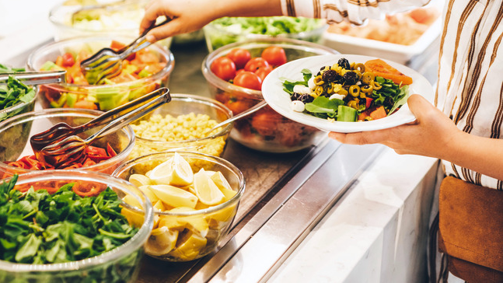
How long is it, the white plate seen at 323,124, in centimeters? Approximately 23.5 cm.
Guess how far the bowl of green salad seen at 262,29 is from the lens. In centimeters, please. Approximately 161.8 cm.
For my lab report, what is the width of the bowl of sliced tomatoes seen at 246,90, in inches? Approximately 7.6 in.
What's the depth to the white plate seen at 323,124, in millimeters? Approximately 1119 mm.
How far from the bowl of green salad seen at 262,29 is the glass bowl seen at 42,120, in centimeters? Approximately 53.7 cm.
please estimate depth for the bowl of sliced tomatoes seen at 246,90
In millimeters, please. Approximately 1320 mm.
